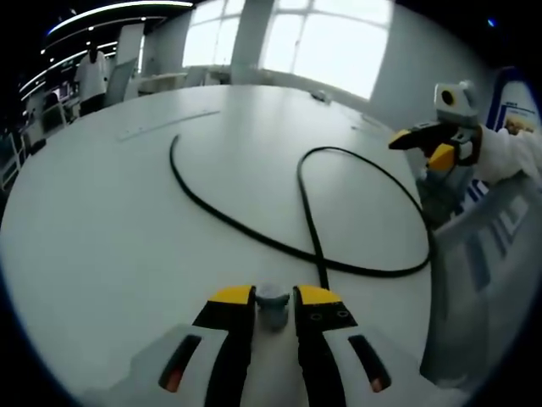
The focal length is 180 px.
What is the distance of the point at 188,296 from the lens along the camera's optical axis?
0.107m

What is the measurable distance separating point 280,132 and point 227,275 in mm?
346

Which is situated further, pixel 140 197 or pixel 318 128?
pixel 318 128

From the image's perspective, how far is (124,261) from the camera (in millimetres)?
107

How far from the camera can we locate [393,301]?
129mm

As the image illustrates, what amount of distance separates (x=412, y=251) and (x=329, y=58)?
2.481 m

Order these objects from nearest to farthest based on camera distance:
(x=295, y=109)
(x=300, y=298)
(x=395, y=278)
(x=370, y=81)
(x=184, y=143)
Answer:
1. (x=300, y=298)
2. (x=395, y=278)
3. (x=184, y=143)
4. (x=295, y=109)
5. (x=370, y=81)

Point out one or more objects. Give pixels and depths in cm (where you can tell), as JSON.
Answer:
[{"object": "small grey gland", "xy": [273, 306], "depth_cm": 9.2}, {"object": "cable", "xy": [310, 220]}]

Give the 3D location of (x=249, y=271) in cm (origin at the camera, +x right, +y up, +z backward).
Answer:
(-1.9, -5.3, -13.5)

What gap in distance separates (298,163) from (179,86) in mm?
3120

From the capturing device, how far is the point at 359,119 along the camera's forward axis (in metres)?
1.009

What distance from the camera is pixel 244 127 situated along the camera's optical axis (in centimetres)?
37.2

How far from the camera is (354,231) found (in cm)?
19.5

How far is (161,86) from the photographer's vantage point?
2335 mm

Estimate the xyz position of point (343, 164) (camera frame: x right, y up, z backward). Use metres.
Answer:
(0.138, 0.079, -0.330)

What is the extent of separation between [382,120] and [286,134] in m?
2.086

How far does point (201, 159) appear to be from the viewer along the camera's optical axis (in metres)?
0.242

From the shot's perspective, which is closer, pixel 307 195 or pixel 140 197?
pixel 140 197
